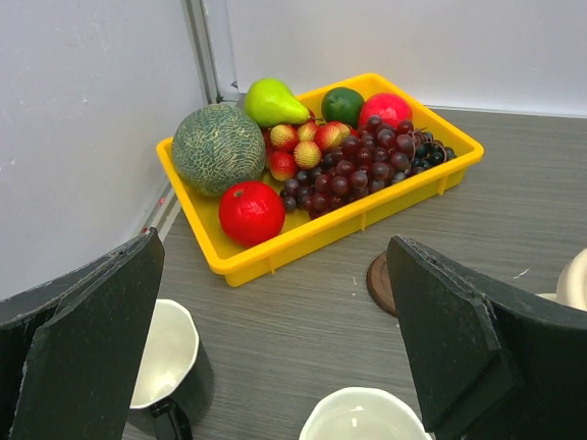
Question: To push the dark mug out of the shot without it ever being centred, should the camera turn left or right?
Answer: Right

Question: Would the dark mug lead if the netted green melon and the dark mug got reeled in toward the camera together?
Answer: Yes

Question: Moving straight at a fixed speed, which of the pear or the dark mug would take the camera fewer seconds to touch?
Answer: The dark mug

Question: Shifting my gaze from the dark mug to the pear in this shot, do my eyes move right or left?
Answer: Right

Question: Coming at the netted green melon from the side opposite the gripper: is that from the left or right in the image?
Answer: Left

